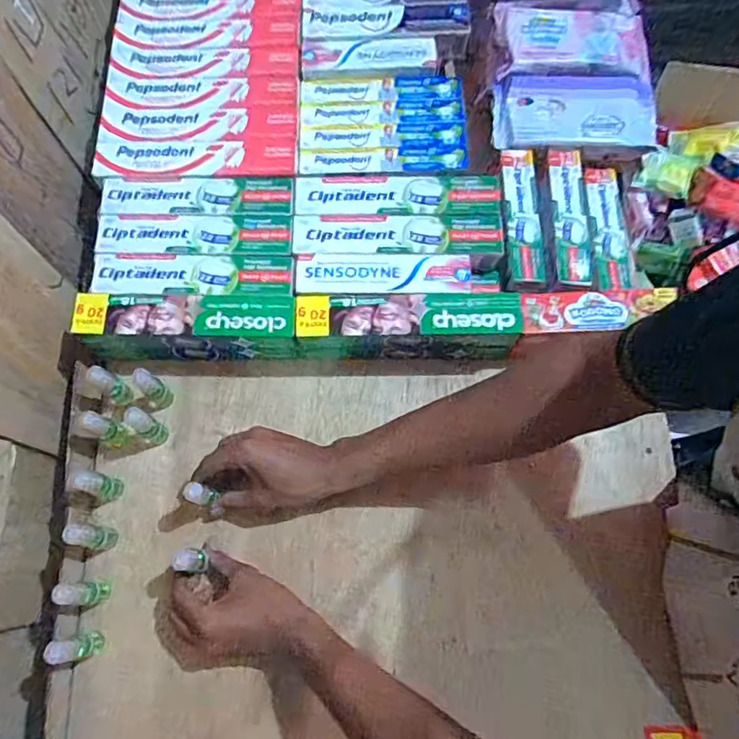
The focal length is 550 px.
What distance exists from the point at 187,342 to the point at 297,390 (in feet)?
0.421

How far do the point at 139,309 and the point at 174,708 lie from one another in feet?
1.270

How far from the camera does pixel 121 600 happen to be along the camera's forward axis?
0.522 meters

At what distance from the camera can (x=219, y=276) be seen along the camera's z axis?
569 millimetres

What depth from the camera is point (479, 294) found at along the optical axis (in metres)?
0.580

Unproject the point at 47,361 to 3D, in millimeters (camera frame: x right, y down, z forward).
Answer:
(-349, -8, 578)

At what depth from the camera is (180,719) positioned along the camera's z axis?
497mm

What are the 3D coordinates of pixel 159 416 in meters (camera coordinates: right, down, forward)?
(-0.229, 0.051, 0.584)

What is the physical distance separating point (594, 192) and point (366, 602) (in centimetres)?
52.7

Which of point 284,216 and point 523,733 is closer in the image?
point 523,733

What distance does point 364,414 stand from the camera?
1.987 ft

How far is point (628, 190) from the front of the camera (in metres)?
0.794

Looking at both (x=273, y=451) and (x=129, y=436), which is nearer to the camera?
(x=273, y=451)

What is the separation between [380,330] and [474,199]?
186 millimetres

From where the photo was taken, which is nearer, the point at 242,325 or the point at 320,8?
the point at 242,325

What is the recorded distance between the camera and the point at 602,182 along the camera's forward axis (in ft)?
2.230

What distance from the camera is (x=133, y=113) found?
626 mm

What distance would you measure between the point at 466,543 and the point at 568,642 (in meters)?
0.129

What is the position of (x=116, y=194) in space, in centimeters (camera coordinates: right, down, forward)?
(-27.6, -18.9, 59.2)

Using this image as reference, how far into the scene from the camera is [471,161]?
660 mm

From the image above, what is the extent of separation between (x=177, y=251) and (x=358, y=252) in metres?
0.191

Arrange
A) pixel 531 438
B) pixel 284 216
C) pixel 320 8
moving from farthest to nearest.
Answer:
1. pixel 320 8
2. pixel 284 216
3. pixel 531 438

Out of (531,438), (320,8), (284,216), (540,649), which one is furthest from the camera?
(320,8)
